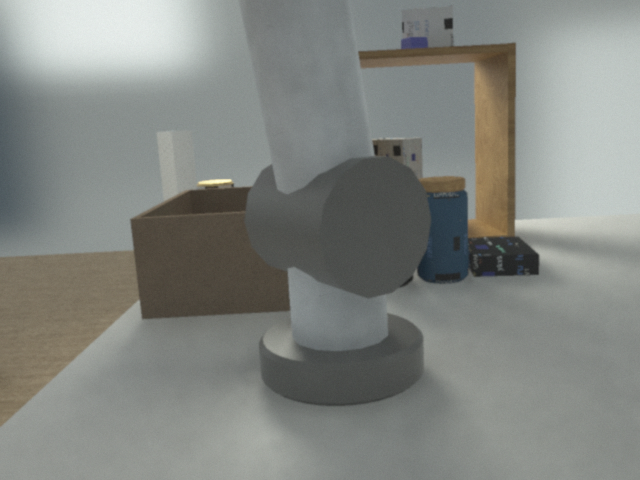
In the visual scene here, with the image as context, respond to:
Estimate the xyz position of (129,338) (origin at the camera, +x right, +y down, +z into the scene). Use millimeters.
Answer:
(-205, 106, 657)

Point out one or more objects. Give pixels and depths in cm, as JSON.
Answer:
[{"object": "jar", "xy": [446, 231], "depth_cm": 77.8}]

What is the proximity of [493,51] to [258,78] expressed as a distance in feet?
2.031

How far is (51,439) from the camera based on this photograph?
1.470 feet

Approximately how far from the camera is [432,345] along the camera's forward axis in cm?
58.7

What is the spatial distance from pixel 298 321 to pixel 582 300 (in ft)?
1.213

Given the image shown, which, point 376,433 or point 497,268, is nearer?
point 376,433

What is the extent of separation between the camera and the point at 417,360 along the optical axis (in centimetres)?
50.0

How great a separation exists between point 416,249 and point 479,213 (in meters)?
0.716

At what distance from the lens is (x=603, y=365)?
0.520 metres

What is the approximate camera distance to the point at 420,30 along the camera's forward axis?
1047 mm

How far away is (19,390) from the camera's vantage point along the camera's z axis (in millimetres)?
2675

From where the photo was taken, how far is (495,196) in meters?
1.070

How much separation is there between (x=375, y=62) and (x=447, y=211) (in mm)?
365

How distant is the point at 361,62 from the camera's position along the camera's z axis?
3.298 feet

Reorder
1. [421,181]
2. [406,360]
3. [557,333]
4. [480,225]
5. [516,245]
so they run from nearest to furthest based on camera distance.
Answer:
[406,360] → [557,333] → [421,181] → [516,245] → [480,225]

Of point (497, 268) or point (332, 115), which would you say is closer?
point (332, 115)

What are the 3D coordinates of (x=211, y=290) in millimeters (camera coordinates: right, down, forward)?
(-127, 59, 715)
